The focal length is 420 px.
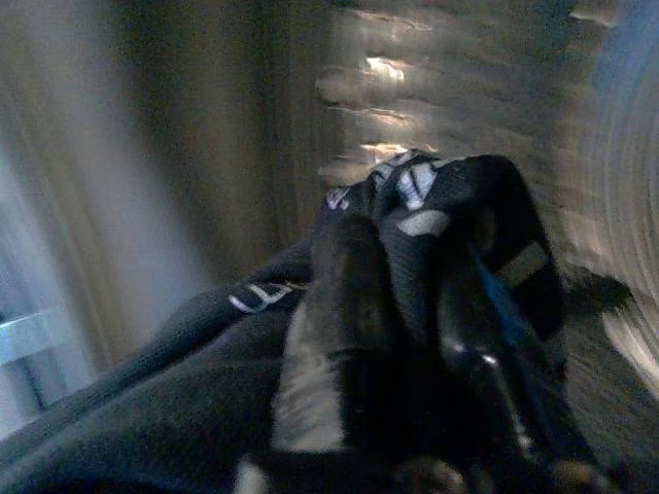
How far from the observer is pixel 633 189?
16.60 inches

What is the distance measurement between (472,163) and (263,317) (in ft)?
0.17

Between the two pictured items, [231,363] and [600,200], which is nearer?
[231,363]

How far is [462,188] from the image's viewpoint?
0.255 feet

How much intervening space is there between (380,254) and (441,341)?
0.02 metres

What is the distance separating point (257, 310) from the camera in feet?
0.30

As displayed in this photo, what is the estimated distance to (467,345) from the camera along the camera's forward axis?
58mm

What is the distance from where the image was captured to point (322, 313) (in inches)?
2.42

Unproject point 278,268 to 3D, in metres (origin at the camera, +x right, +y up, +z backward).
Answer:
(-0.013, -0.007, -0.105)

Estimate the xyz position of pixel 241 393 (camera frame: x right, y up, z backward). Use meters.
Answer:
(-0.013, -0.023, -0.063)

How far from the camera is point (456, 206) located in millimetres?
73

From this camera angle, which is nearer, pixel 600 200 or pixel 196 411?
pixel 196 411

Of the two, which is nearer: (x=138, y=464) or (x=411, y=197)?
(x=138, y=464)

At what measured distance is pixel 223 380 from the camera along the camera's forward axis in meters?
0.07

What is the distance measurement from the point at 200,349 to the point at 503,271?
2.64 inches

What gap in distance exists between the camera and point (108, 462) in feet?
0.19

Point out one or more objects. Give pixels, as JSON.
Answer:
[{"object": "ribbed drum wall", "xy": [442, 92]}]
